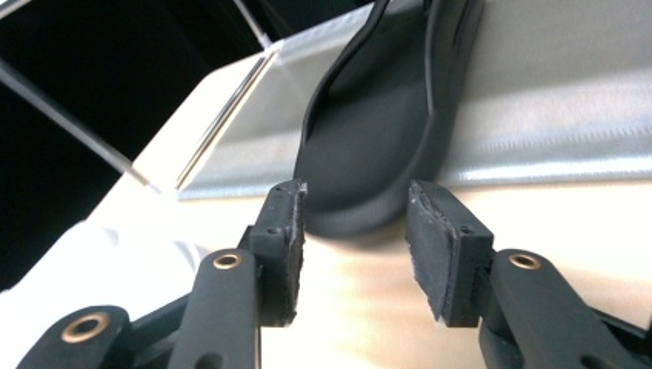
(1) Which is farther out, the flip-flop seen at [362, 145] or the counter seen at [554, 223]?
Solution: the flip-flop
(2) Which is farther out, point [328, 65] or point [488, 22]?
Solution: point [328, 65]
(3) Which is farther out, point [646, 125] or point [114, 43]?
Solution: point [114, 43]
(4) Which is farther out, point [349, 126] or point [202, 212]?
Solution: point [202, 212]
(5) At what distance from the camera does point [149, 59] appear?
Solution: 1245 millimeters
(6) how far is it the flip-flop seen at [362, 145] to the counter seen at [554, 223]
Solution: 92 millimeters
